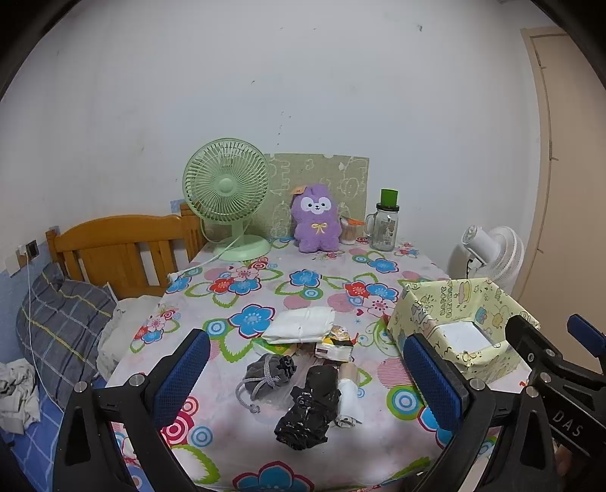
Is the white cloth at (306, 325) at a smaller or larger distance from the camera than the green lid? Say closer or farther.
Closer
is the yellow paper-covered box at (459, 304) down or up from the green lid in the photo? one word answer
Down
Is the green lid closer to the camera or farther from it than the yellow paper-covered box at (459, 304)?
Farther
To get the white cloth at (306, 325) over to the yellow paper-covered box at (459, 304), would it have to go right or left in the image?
Right
